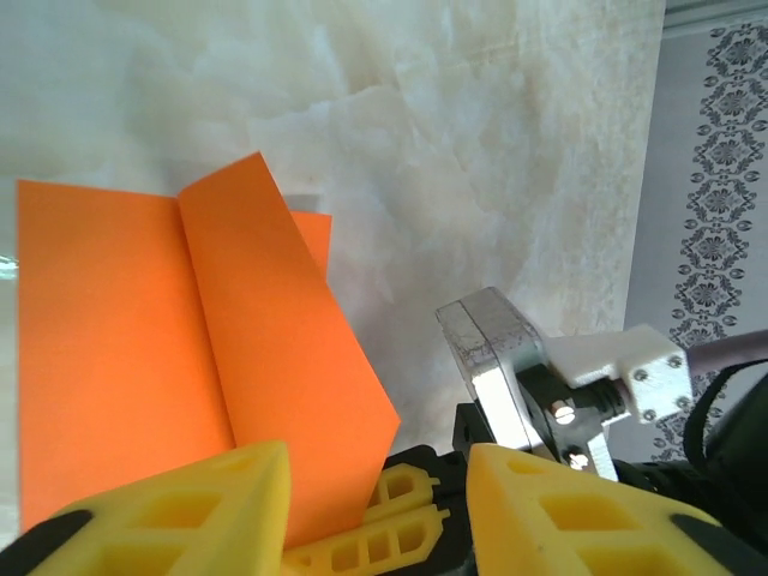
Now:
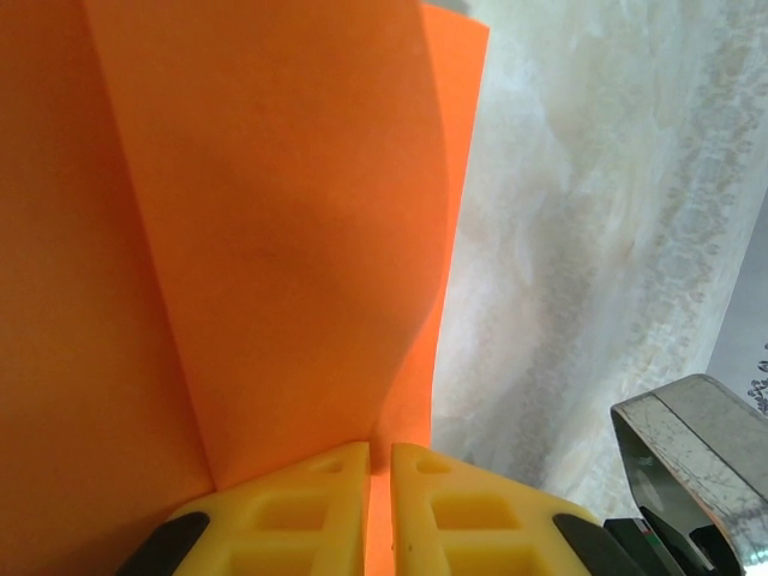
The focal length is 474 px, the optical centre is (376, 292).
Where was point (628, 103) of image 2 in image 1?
[450, 198]
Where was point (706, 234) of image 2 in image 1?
[564, 284]
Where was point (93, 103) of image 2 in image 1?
[174, 212]
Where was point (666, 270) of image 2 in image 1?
[525, 308]
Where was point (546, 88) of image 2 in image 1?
[383, 194]
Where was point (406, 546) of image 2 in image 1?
on the gripper
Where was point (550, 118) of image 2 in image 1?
[389, 208]
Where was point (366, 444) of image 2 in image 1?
moved
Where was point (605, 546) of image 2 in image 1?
on the gripper
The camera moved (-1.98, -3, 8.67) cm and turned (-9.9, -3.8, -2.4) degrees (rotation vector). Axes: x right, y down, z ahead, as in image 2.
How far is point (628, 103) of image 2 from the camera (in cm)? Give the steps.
Same point in image 1: (450, 198)
Lens distortion: small
Corrected for the turn = (450, 198) rotated by (9.9, 3.8, 2.4) degrees = (493, 111)
Shift in x = 493 − 628 = -135 px
Pixels from centre = 493 − 376 = 117 px
Depth = (focal length × move right − pixels from centre × move ahead) ÷ shift = (474 × (-1.98) − 117 × 8.67) ÷ (-135) = (-938.52 − 1014.39) ÷ (-135) = -1952.91 ÷ (-135) = 14.5 cm
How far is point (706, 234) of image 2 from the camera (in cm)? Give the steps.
Same point in image 1: (564, 284)
Lens distortion: small
Corrected for the turn = (564, 284) rotated by (9.9, 3.8, 2.4) degrees = (607, 209)
Shift in x = 607 − 706 = -99 px
Pixels from centre = 607 − 376 = 231 px
Depth = (focal length × move right − pixels from centre × move ahead) ÷ shift = (474 × (-1.98) − 231 × 8.67) ÷ (-99) = (-938.52 − 2002.77) ÷ (-99) = -2941.29 ÷ (-99) = 29.7 cm
